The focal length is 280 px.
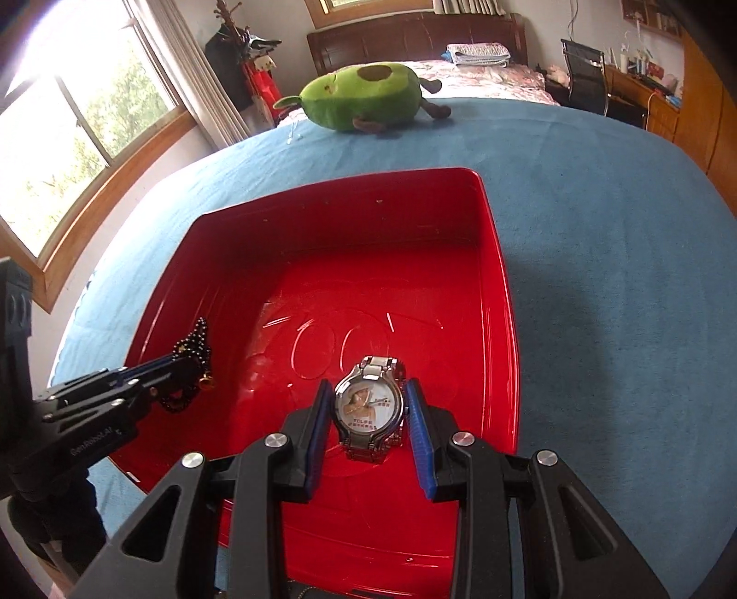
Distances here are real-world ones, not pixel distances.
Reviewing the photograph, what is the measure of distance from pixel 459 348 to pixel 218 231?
0.770 feet

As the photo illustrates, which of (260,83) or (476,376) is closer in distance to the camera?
(476,376)

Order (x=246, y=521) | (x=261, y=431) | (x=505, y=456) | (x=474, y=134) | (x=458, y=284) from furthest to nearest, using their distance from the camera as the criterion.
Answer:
(x=474, y=134) > (x=458, y=284) > (x=261, y=431) > (x=505, y=456) > (x=246, y=521)

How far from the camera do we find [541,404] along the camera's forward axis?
0.14 meters

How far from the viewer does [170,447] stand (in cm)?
17.4

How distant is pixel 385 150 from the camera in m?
0.32

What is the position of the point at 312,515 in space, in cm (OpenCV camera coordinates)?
(-3.4, 12.4, 14.1)

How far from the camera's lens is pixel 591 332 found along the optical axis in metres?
0.15

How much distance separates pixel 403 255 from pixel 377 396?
0.473ft

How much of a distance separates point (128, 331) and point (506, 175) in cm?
50.3

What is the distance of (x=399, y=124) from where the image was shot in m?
0.35

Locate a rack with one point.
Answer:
[235, 50]

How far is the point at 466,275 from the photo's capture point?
0.657ft

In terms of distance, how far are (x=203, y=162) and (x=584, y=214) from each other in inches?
30.69

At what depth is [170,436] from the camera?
0.583 ft

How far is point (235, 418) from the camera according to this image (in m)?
0.19

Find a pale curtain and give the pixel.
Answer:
[193, 78]

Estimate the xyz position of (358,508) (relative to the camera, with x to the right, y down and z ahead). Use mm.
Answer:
(-5, 113, 139)

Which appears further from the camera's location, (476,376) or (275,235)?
(275,235)

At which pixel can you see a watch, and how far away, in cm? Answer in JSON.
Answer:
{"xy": [368, 401], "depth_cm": 10.6}

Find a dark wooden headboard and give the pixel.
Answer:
(414, 41)

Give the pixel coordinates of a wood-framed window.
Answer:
[78, 124]
